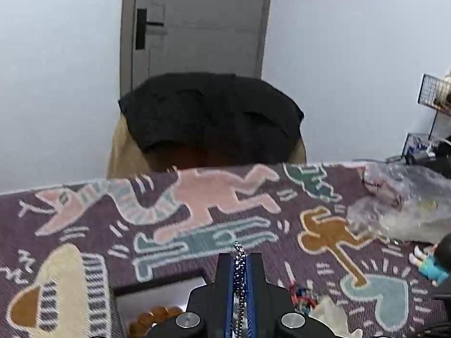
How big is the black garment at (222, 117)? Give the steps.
Real size ≈ 47.8 cm
Endpoints: (119, 103), (299, 129)
Size in pixels = sqrt((299 - 119)^2 + (129 - 103)^2) = 182 px
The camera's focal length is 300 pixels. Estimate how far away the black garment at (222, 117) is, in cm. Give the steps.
Depth = focal length * real size / size in pixels = 300 * 47.8 / 182 = 78.8 cm
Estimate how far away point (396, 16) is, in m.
0.869
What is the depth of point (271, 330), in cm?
7.5
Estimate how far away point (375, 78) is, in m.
1.038
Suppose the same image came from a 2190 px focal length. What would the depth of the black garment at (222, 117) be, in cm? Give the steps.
Depth = focal length * real size / size in pixels = 2190 * 47.8 / 182 = 575.2 cm
